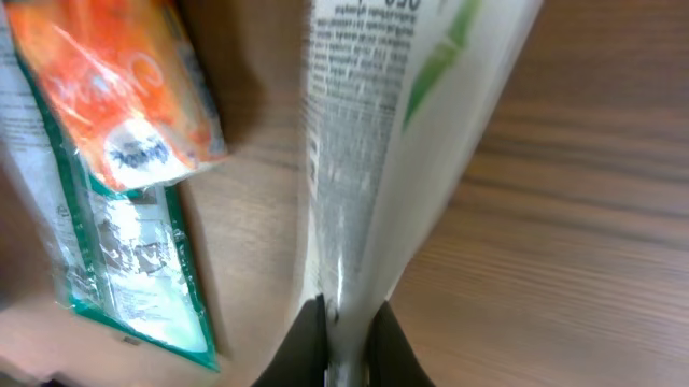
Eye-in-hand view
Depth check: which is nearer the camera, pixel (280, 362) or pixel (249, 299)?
pixel (280, 362)

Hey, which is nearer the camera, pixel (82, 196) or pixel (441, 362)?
pixel (441, 362)

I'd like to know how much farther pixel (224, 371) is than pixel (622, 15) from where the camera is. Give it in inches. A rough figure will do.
6 inches

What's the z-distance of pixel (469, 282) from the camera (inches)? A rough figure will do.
5 inches

